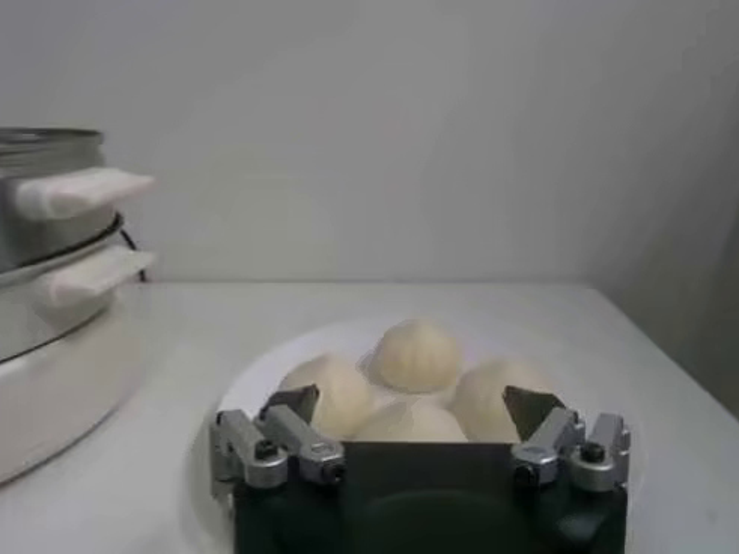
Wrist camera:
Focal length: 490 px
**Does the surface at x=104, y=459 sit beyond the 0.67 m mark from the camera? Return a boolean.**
false

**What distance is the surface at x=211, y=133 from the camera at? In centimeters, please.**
around 57.8 cm

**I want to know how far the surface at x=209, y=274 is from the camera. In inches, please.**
around 25.4 in

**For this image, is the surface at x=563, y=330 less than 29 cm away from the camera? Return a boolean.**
false

